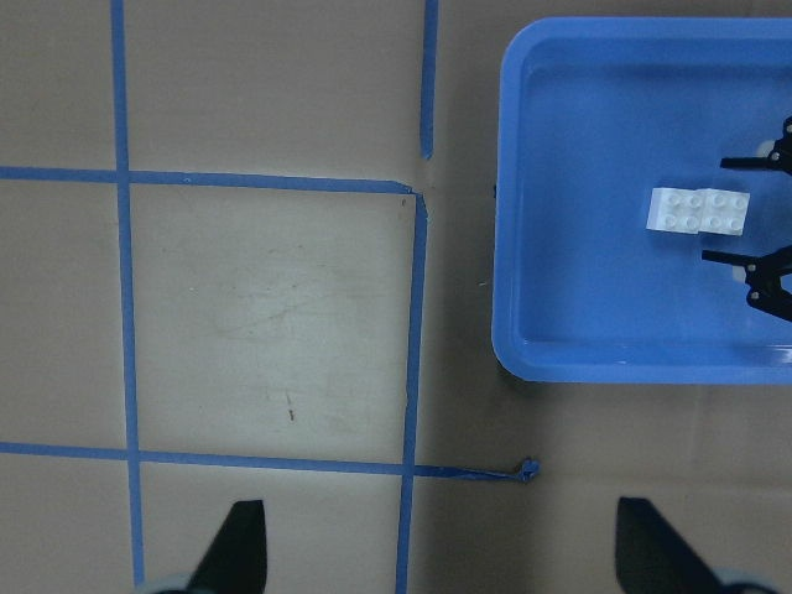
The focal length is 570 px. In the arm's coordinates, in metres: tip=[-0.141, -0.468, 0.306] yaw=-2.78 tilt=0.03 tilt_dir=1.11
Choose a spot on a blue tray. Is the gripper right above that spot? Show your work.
Blue tray: pixel (620, 108)
Spot straight below the gripper: (425, 317)
Error right in the picture ≈ 0.152 m
Error up in the picture ≈ 0.161 m
Picture right, in the arm's axes = (cos(yaw), sin(yaw)) = (cos(-2.78), sin(-2.78)) = (-0.935, -0.354)
Picture up, in the arm's axes = (-sin(yaw), cos(yaw)) = (0.354, -0.935)
Move = error right * picture right + error up * picture up = 0.152 * (-0.935, -0.354) + 0.161 * (0.354, -0.935) = (-0.085, -0.204) m
New position = tip + move = (-0.141, -0.468) + (-0.085, -0.204) = (-0.226, -0.672) m
Length of the move = sqrt((-0.085)^2 + (-0.204)^2) = 0.221 m
Lined up (within 0.02 m)? 0.221 >= 0.02, so no
